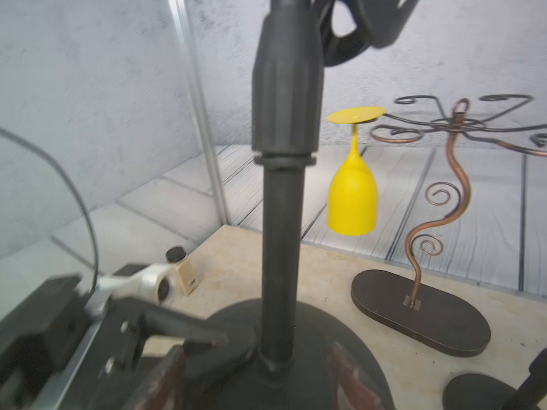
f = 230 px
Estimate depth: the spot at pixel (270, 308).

9.7 cm.

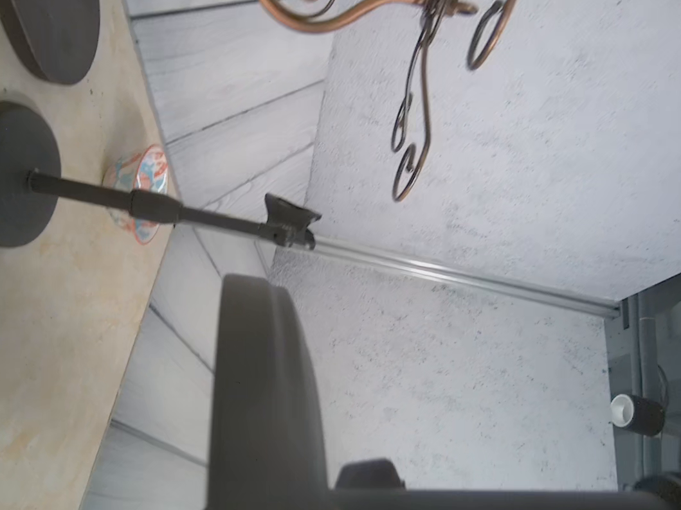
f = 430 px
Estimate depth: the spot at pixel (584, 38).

54.6 cm.

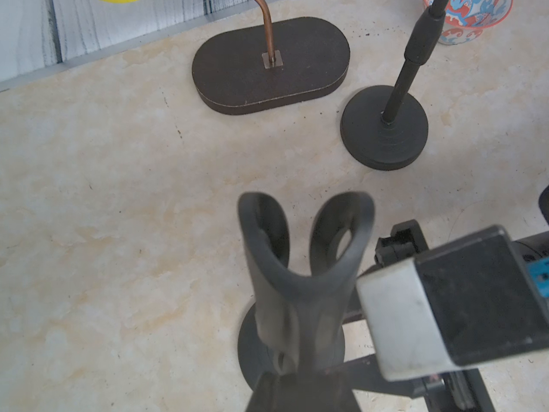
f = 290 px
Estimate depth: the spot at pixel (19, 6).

38.2 cm.

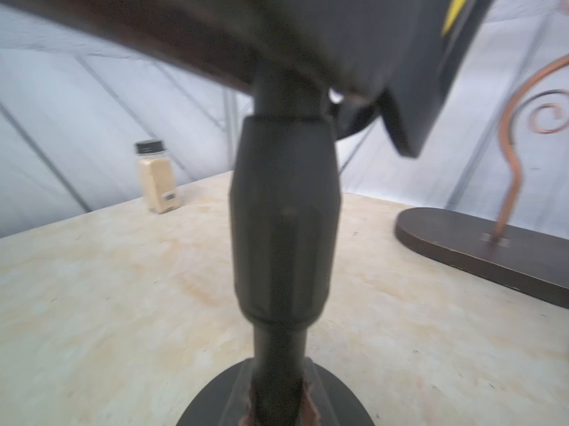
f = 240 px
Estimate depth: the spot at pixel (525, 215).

37.4 cm.

